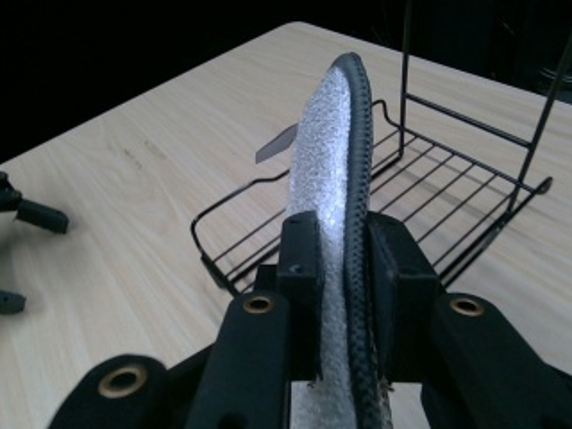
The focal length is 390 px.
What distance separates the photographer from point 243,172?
1.232ft

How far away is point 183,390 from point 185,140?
1.305 ft

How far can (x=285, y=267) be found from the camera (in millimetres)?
78

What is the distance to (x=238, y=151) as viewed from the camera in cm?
40.1

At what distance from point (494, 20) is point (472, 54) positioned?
10.3 centimetres

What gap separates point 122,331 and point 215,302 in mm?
69

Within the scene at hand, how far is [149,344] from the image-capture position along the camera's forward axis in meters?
0.270

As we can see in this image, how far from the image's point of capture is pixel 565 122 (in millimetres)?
337

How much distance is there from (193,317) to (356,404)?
0.216 m

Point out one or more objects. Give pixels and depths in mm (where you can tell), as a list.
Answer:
- black wire rack (451, 192)
- insole (322, 152): 129 mm

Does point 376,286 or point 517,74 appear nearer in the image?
point 376,286

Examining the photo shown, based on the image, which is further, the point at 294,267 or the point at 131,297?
the point at 131,297

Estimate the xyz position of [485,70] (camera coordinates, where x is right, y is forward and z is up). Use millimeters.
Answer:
(608, 1155, 439)

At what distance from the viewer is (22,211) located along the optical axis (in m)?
0.345

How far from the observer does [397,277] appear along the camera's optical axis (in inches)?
2.82

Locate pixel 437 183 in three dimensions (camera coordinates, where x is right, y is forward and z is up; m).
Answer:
(0.125, 0.317, 0.026)

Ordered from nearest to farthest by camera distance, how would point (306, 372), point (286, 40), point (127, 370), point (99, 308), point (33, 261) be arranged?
point (127, 370) → point (306, 372) → point (99, 308) → point (33, 261) → point (286, 40)

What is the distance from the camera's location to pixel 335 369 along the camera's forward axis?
0.083 metres
